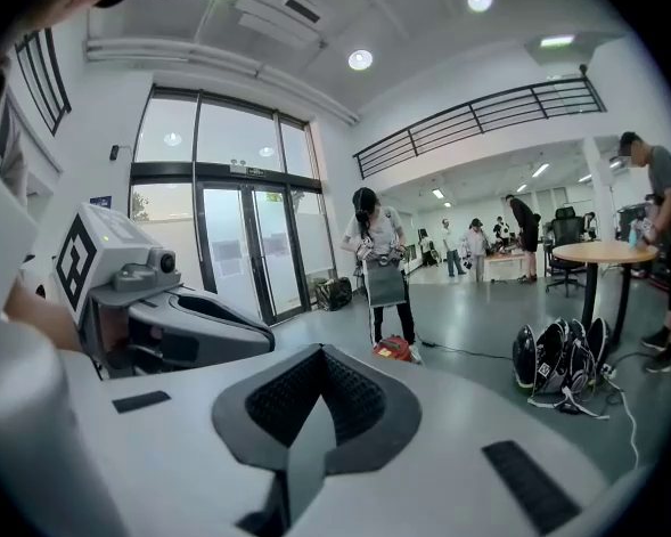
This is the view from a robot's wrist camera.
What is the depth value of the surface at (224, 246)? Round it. 7 ft
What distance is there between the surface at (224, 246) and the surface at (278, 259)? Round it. 3 ft
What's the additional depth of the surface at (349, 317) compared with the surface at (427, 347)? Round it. 4 ft
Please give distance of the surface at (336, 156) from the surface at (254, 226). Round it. 9 ft
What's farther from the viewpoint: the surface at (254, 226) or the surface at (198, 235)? the surface at (254, 226)
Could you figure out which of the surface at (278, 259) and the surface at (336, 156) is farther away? the surface at (336, 156)
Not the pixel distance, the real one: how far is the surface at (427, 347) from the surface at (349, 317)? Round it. 5 ft
